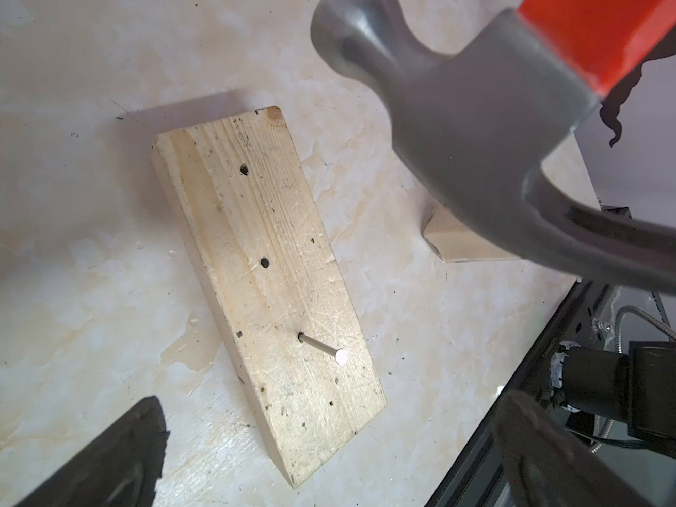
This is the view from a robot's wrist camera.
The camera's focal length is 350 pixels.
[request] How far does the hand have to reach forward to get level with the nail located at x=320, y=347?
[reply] 0.090 m
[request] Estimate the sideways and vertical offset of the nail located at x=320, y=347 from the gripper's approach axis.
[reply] left 0.005 m, down 0.068 m
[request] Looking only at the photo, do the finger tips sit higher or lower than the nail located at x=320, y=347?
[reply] lower
